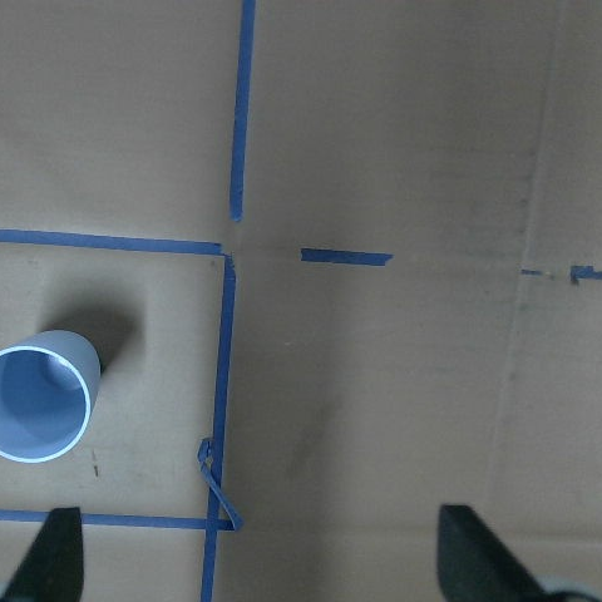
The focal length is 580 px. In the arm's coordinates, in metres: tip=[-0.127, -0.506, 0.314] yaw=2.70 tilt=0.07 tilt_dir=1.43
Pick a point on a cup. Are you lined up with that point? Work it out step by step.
Cup: pixel (31, 394)
Spot straight below the gripper: (225, 308)
Gap right in the image ≈ -0.153 m
Gap up in the image ≈ -0.061 m
Image right, in the arm's axes = (cos(yaw), sin(yaw)) = (cos(2.70), sin(2.70)) = (-0.904, 0.427)
Image up, in the arm's axes = (-sin(yaw), cos(yaw)) = (-0.427, -0.904)
Move = gap right × image right + gap up × image up = -0.153 × (-0.904, 0.427) + (-0.061) × (-0.427, -0.904) = (0.164, -0.010) m
Target = tip + move = (-0.127, -0.506) + (0.164, -0.010) = (0.037, -0.516) m
Length of the move = √(0.164² + (-0.010)²) = 0.164 m
Lined up (within 0.02 m)? 0.164 ≥ 0.02, so no
